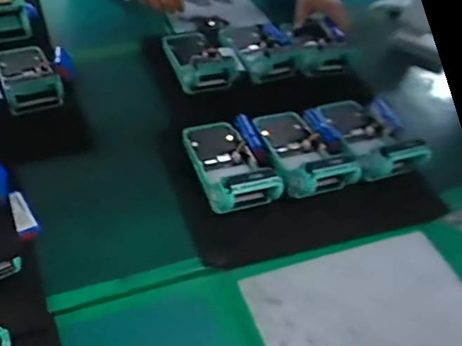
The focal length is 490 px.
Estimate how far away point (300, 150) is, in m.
0.64
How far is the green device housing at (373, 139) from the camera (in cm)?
68.5
